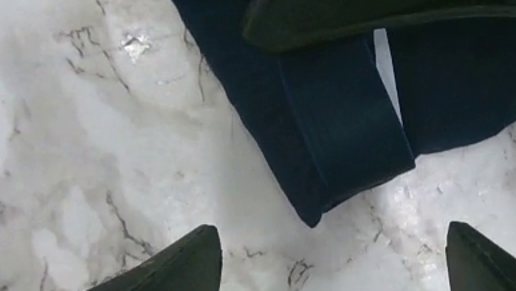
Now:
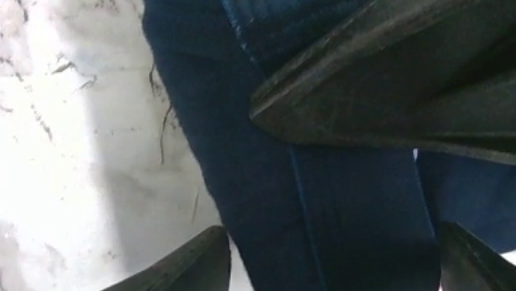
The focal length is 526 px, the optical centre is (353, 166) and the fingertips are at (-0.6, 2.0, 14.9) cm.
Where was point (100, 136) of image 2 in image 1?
[159, 86]
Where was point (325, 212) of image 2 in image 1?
[305, 99]
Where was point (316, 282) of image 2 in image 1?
[309, 157]
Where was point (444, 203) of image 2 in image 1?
[421, 95]
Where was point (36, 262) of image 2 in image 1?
[131, 184]
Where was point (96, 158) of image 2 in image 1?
[159, 101]
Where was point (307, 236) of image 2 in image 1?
[297, 124]
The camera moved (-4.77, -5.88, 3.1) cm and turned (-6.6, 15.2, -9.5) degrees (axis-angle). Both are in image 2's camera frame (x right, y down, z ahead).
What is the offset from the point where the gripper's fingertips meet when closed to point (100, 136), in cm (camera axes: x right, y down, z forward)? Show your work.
Match in image 1: (159, 86)
Lens distortion: small
With the camera's turn undone = (159, 86) rotated by (6.6, -15.2, 9.5) degrees = (-5, -45)
Parallax in y = -45 - 136 = -181 px
Pixels from centre = -45 - 166 = -211 px
Depth = (focal length × move down - pixels from centre × move ahead) / parallax = (526 × (-5.88) - (-211) × 3.1) / (-181) = (-3092.88 - (-654.1)) / (-181) = -2438.78 / (-181) = 13.5 cm
Right of the camera = (x - centre x) × depth / focal length = (100 - 353) × 13.5 / 526 = -6.5 cm
Down from the camera = (y - centre y) × depth / focal length = (136 - 166) × 13.5 / 526 = -0.8 cm
From the fingertips = (right, down, depth) - fingertips = (-6.5, -0.8, 13.5) - (-0.6, 2.0, 14.9) = (-5.9, -2.8, -1.4) cm
Would the fingertips close on that exact spot? no
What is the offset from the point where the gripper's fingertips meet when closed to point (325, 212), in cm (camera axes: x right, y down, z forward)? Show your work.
Match in image 1: (305, 99)
Lens distortion: small
With the camera's turn undone = (305, 99) rotated by (6.6, -15.2, 9.5) degrees = (173, 10)
Parallax in y = 10 - 212 = -202 px
Pixels from centre = 10 - 166 = -156 px
Depth = (focal length × move down - pixels from centre × move ahead) / parallax = (526 × (-5.88) - (-156) × 3.1) / (-202) = (-3092.88 - (-483.6)) / (-202) = -2609.28 / (-202) = 12.9 cm
Right of the camera = (x - centre x) × depth / focal length = (325 - 353) × 12.9 / 526 = -0.7 cm
Down from the camera = (y - centre y) × depth / focal length = (212 - 166) × 12.9 / 526 = 1.1 cm
From the fingertips = (right, down, depth) - fingertips = (-0.7, 1.1, 12.9) - (-0.6, 2.0, 14.9) = (-0.1, -0.9, -2.0) cm
Would the fingertips close on that exact spot? no
